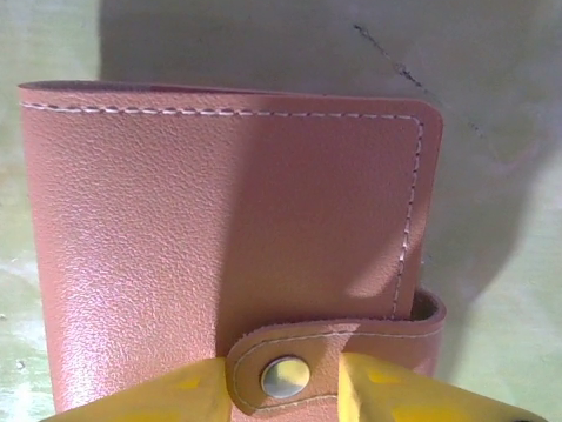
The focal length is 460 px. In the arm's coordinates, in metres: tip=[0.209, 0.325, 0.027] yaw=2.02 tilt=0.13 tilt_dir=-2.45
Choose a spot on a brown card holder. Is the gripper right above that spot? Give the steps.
Brown card holder: pixel (242, 227)
Spot straight below the gripper: (284, 378)
Offset right in the image ≈ -0.007 m
Offset up in the image ≈ 0.034 m
Image right, in the arm's axes = (cos(yaw), sin(yaw)) = (cos(2.02), sin(2.02)) = (-0.434, 0.901)
Image up, in the arm's axes = (-sin(yaw), cos(yaw)) = (-0.901, -0.434)
Move = offset right * image right + offset up * image up = -0.007 * (-0.434, 0.901) + 0.034 * (-0.901, -0.434) = (-0.028, -0.021) m
Goal = tip + move = (0.209, 0.325) + (-0.028, -0.021) = (0.181, 0.304) m
Length of the move = sqrt((-0.028)^2 + (-0.021)^2) = 0.035 m
Lined up (within 0.02 m)? 0.035 >= 0.02, so no
